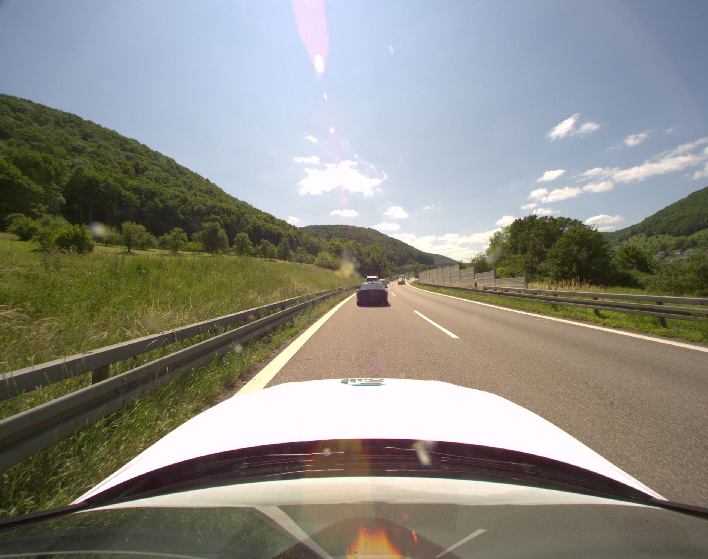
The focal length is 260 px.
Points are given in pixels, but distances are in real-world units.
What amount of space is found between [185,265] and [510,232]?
86.4 meters

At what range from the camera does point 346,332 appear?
7763mm

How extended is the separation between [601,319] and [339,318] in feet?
28.8

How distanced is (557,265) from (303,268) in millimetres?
41141

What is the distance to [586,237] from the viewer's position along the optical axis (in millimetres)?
43050

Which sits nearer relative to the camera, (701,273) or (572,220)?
(701,273)

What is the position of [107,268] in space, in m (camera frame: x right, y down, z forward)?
(-8.33, -0.29, 8.76)

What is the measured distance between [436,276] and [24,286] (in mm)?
40950

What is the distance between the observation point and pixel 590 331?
7.29 m

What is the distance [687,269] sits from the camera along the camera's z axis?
31.9 metres

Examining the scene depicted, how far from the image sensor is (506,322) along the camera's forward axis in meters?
8.99

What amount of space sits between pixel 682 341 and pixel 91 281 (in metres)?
15.6

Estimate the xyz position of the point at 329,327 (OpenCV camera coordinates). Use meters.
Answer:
(-0.95, 1.57, 8.57)

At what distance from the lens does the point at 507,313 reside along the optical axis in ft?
36.3

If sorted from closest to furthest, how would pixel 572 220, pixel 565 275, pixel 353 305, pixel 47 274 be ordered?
pixel 47 274 → pixel 353 305 → pixel 565 275 → pixel 572 220

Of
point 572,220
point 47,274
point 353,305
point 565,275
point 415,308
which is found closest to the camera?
point 47,274

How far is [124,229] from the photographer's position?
238 feet

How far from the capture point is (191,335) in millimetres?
3945

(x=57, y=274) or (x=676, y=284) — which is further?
(x=676, y=284)

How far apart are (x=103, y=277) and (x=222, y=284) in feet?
15.1

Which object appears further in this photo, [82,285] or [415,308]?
[415,308]

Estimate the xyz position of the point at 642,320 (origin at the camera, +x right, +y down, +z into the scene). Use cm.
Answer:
(838, 125, 784)

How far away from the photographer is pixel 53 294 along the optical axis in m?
6.75
